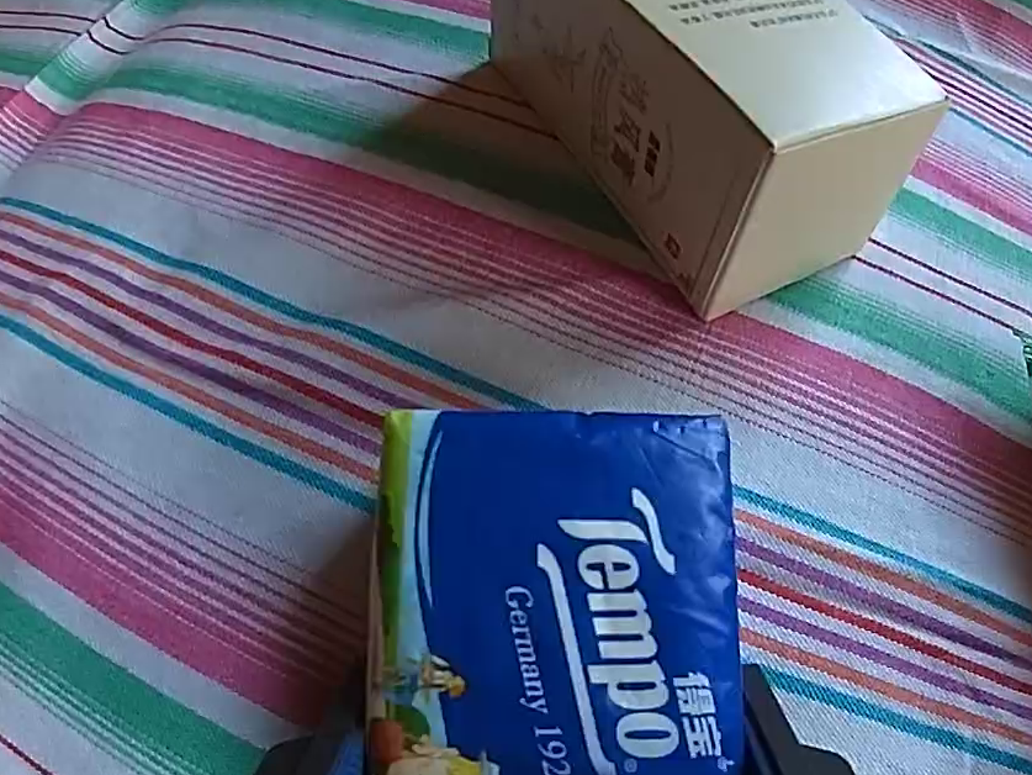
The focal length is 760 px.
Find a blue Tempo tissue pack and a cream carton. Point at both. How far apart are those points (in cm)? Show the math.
Blue Tempo tissue pack: pixel (556, 725), depth ≈ 8.9 cm
Cream carton: pixel (755, 128), depth ≈ 10.8 cm
Gap in the image plane ≈ 9.0 cm
Depth gap = 10.8 - 8.9 = 1.9 cm
Total distance = √(gap in the image plane² + depth gap²) = √(9.0² + 1.9²) = 9.2 cm
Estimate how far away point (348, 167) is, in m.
0.16
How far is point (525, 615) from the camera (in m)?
0.09
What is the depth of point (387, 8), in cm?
18.5
